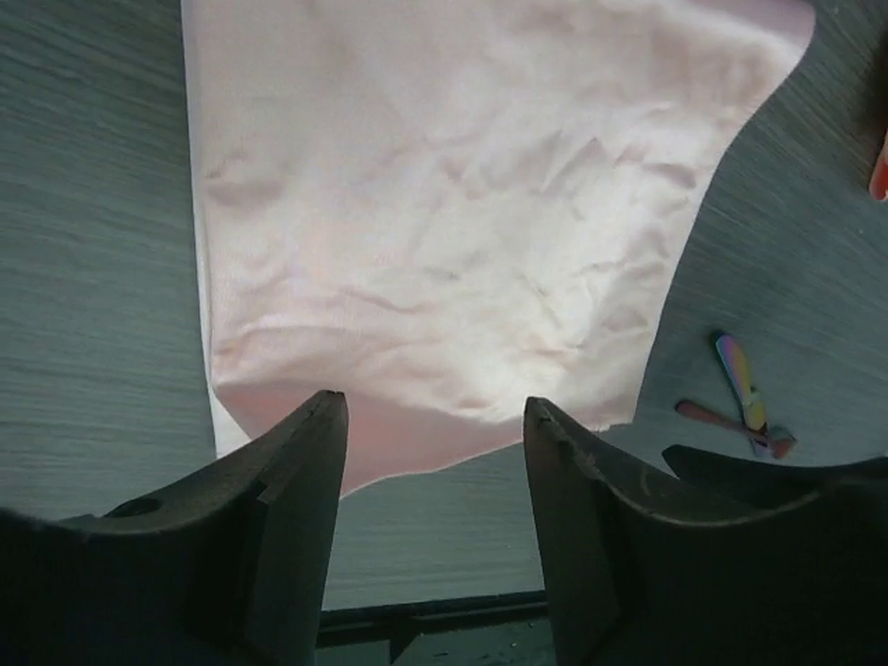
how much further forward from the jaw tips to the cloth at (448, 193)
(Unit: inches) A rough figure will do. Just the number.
4
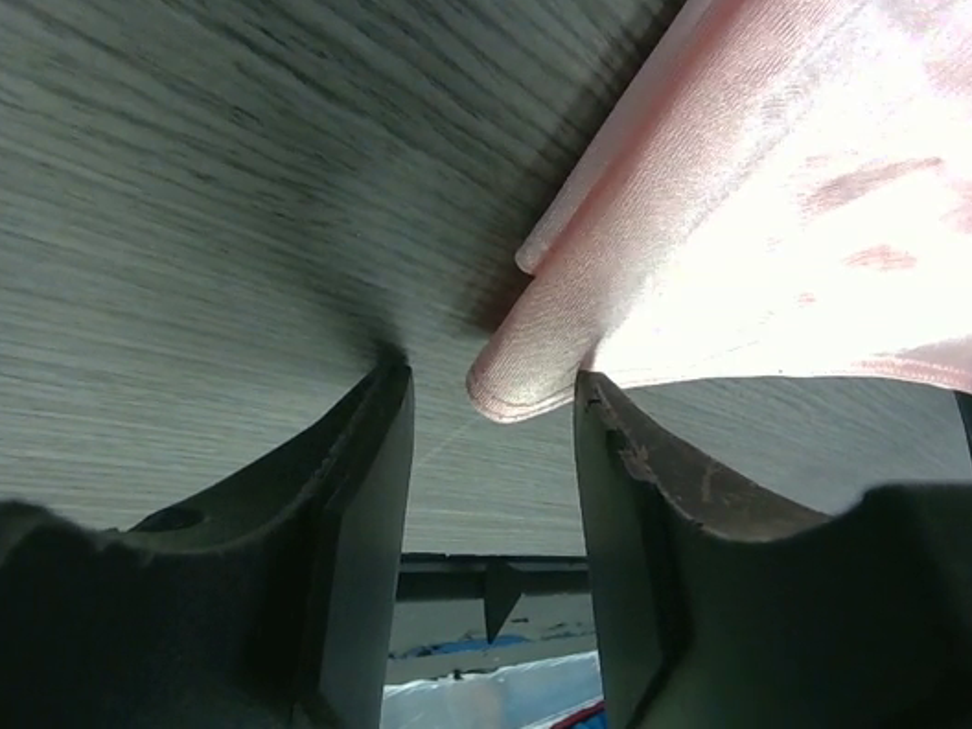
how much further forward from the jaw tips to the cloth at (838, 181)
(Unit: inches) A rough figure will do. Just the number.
1
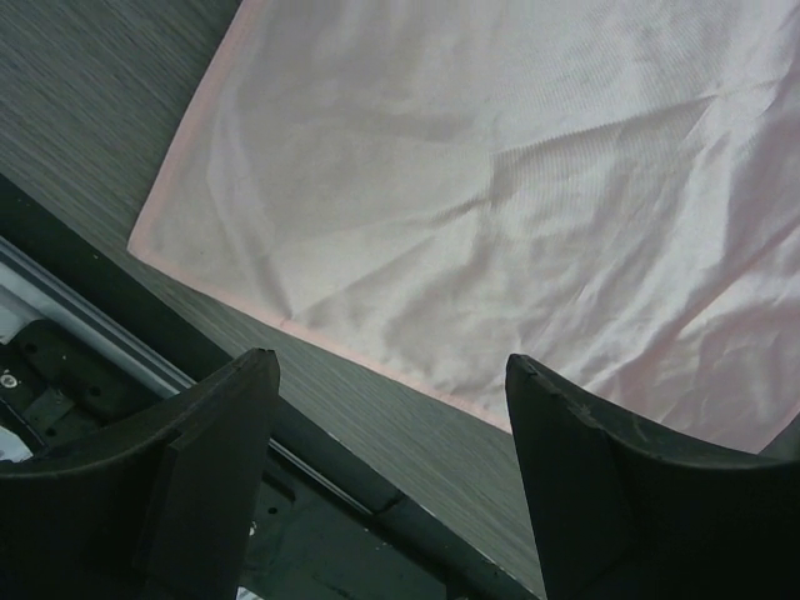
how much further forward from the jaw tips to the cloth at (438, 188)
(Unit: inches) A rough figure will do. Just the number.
6
